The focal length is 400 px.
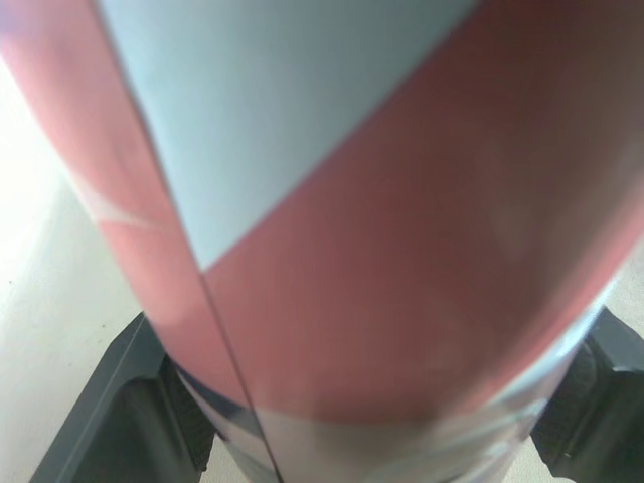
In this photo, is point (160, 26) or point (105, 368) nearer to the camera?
point (160, 26)

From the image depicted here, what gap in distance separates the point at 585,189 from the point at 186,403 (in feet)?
0.215

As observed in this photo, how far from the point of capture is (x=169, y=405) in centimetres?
6.3

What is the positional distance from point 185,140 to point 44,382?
108mm

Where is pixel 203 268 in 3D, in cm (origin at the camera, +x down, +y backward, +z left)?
(0.3, -5.0, 1.5)

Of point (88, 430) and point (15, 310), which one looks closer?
point (88, 430)

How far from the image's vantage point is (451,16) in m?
0.037

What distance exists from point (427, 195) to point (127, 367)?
5.2cm

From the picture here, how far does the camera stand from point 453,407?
5.8 centimetres

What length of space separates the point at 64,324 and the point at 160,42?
4.44 inches

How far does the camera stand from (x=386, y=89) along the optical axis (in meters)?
0.039

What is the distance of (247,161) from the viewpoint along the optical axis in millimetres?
43

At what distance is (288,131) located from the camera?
0.041 metres

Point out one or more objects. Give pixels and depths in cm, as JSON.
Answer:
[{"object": "tube", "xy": [382, 231], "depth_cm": 4.5}]

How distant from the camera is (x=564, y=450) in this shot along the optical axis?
0.213 feet

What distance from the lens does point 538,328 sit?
0.180 ft

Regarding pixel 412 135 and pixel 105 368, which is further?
pixel 105 368

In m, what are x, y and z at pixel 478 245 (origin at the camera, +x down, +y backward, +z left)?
(0.000, -0.046, -0.018)
